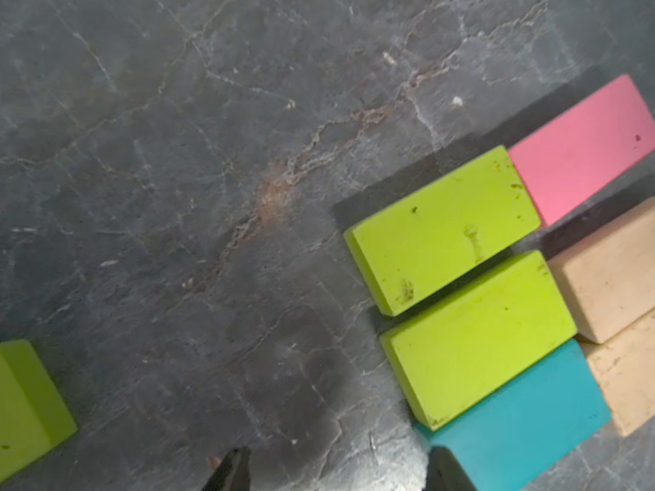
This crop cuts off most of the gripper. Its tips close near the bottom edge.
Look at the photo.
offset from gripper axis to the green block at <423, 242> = Right: 28 mm, up: 33 mm.
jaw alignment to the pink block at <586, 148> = Right: 90 mm, up: 55 mm.
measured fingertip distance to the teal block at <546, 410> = 78 mm.
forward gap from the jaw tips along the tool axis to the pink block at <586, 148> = 81 mm.
